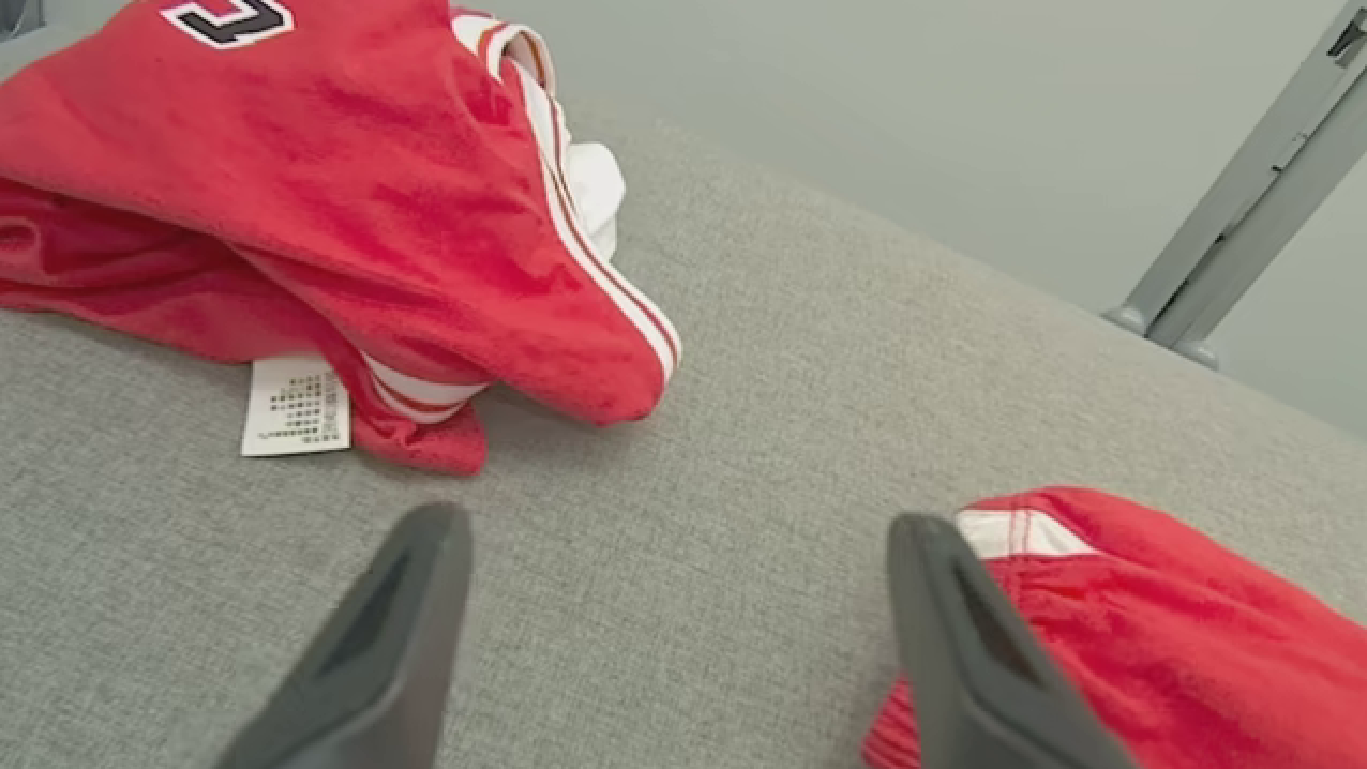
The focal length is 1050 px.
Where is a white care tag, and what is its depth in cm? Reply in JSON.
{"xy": [298, 401], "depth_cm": 26.1}
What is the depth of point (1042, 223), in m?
0.85
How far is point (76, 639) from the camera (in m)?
0.21
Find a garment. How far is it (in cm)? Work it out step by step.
Pixel: (279, 176)
Opposite edges: (33, 65), (654, 307)
Span in the image = sqrt((654 - 33)**2 + (307 - 65)**2) = 666 px
Physical span ~ 16.3 cm
Depth = focal length * physical span / span in the image = 1050 * 16.3 / 666 = 25.7 cm
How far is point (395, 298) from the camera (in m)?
0.24
